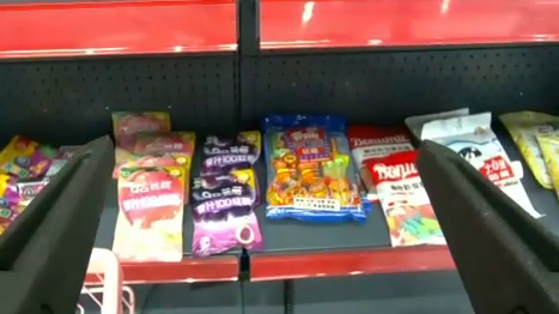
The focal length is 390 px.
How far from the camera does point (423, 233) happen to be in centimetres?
64.8

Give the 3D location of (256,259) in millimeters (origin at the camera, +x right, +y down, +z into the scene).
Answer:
(-37, 162, 605)

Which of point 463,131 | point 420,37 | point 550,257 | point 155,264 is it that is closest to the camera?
point 550,257

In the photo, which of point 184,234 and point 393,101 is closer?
point 184,234

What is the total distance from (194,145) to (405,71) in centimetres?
42.2

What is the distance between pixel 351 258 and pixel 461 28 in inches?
15.56

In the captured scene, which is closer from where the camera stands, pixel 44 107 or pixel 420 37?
pixel 420 37

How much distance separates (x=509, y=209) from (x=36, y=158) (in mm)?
807

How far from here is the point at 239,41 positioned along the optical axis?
1.063ft

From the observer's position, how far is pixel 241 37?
0.325 metres

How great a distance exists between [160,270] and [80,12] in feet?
1.353

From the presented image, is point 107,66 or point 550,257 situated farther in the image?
point 107,66

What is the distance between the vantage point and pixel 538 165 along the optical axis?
0.772 m

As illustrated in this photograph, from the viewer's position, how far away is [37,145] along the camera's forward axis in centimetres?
73.4

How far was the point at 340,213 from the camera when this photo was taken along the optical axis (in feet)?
2.090

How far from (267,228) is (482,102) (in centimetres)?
53.4

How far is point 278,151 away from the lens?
71.2 centimetres

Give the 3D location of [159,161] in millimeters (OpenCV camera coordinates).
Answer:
(-217, 8, 686)

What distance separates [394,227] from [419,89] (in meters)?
0.297

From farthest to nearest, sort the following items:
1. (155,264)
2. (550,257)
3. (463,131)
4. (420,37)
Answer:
(463,131)
(155,264)
(420,37)
(550,257)

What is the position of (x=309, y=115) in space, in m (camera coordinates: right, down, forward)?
(0.057, -0.081, 0.787)

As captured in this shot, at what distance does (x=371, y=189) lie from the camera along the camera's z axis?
690 millimetres

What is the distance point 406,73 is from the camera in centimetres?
76.4
